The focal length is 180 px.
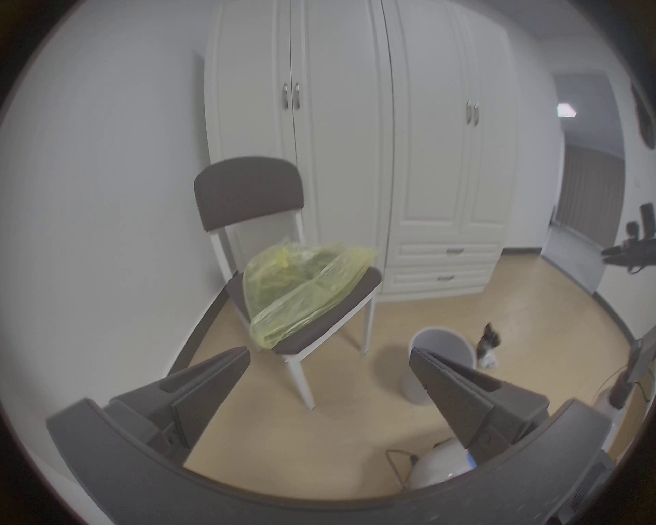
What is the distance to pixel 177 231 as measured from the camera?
704 mm

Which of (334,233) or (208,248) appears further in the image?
(208,248)

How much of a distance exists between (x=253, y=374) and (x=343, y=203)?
2.775 feet

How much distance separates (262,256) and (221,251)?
153 mm

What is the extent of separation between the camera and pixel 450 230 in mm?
788

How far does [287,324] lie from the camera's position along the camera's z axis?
32.1 centimetres

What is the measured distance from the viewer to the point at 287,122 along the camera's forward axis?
0.575 meters

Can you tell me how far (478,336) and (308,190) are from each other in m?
1.122

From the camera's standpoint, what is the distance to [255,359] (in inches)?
28.66

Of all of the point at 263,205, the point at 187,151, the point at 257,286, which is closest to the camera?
the point at 257,286

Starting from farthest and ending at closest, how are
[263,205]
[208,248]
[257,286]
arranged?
[208,248] > [263,205] > [257,286]

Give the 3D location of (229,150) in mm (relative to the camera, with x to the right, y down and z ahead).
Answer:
(-421, -484, 619)

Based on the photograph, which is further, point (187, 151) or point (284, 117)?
point (187, 151)

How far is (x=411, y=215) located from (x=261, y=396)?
1014 mm

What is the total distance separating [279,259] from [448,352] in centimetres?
69.3

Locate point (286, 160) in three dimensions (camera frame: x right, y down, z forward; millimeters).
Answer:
(-155, -384, 594)

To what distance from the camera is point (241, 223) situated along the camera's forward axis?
31.01 inches

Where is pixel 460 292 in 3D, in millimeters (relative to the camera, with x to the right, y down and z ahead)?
(881, 195, 1000)

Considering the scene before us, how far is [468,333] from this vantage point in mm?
749

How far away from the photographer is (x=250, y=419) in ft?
1.606

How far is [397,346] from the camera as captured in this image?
0.757m

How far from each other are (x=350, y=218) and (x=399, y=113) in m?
0.495

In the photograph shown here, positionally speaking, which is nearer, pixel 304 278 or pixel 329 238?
pixel 304 278
